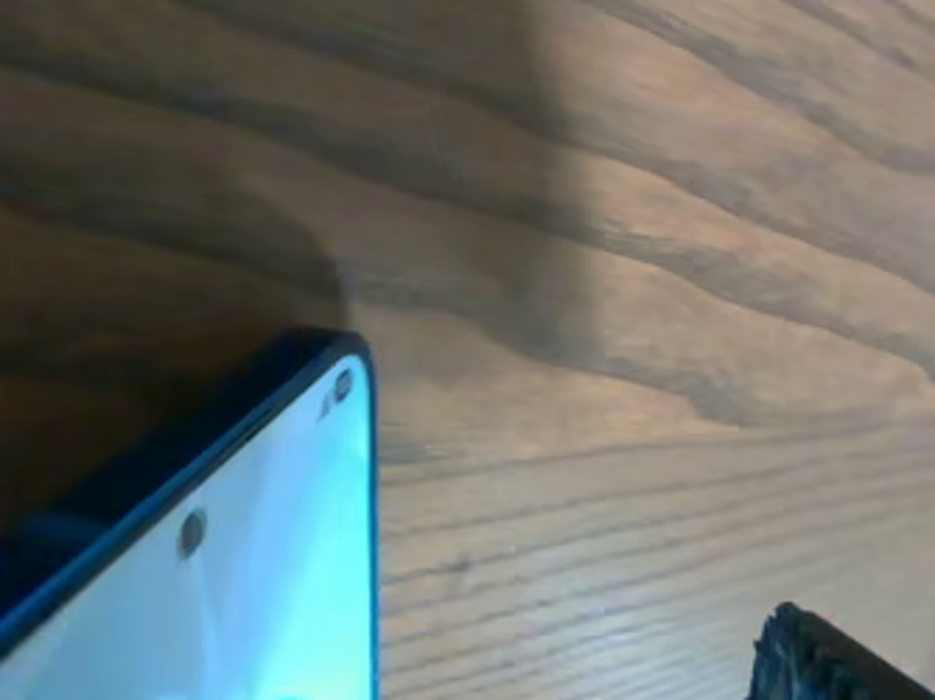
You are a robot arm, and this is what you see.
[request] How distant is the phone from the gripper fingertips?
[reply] Approximately 1.4 in.
